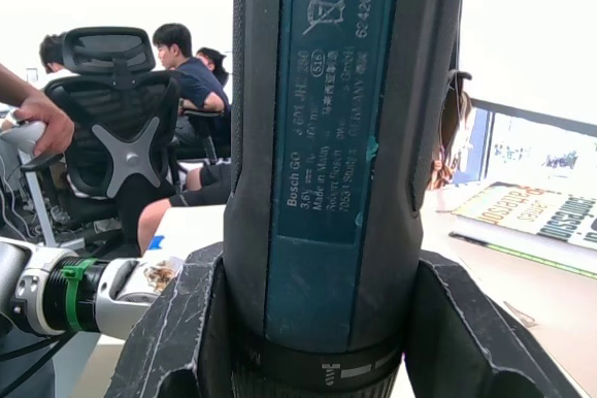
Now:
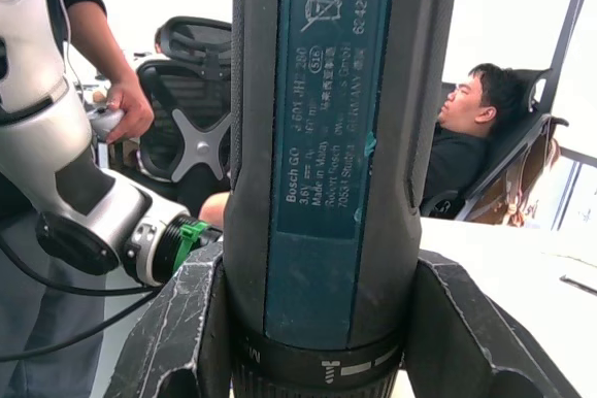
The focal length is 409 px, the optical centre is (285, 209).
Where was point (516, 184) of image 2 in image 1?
[437, 141]
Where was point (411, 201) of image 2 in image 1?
on the gripper
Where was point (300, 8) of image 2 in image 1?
moved
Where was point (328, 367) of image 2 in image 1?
moved
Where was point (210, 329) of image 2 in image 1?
on the gripper
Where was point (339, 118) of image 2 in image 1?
moved
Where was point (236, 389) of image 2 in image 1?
on the gripper
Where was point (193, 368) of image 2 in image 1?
on the gripper
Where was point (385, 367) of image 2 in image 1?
on the gripper
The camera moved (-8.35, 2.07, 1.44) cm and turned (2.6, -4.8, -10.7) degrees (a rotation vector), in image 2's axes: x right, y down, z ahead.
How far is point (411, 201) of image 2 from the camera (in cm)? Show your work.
In image 1: it moves with the camera, so can't triangulate
Depth by eye ≈ 6.8 cm
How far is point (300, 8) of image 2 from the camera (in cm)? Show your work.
In image 1: it moved, so can't triangulate
Depth by eye ≈ 5.8 cm
